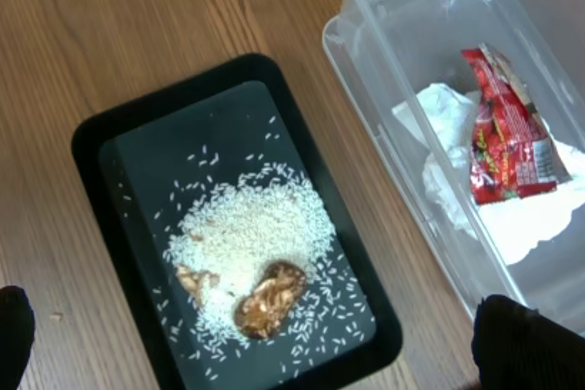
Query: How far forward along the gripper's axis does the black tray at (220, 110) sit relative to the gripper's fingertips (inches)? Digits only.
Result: 12.8
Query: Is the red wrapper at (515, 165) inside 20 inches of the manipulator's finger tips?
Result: Yep
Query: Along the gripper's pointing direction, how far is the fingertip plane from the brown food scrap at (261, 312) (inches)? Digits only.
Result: 8.4
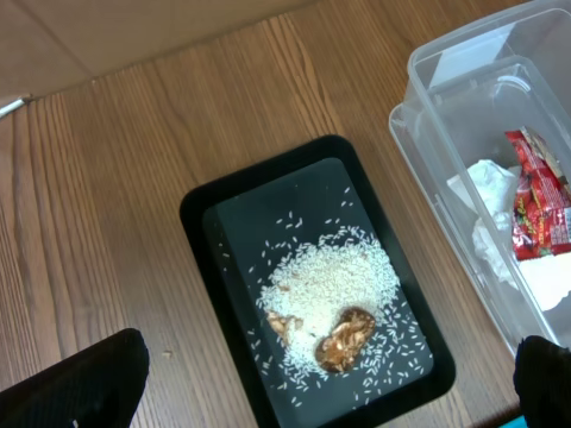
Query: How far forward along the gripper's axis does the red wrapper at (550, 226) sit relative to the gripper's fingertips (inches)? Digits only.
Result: 9.8
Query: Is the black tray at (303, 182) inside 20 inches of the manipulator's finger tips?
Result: Yep
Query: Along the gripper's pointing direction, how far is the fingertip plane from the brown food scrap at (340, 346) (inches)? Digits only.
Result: 8.4
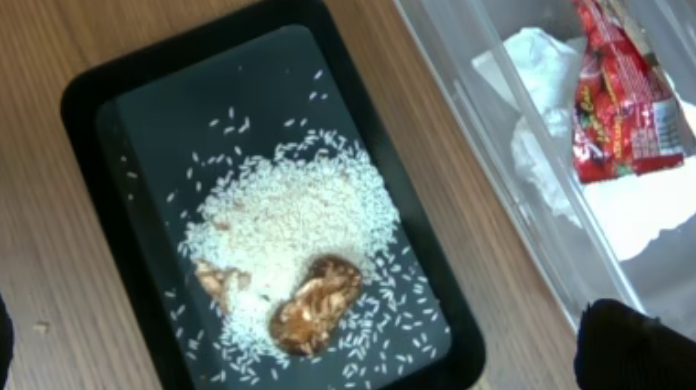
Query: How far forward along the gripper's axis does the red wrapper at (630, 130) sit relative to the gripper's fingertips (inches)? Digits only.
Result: 9.8
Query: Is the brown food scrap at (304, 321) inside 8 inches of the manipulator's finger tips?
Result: Nope
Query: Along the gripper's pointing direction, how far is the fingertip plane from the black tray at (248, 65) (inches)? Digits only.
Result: 12.8
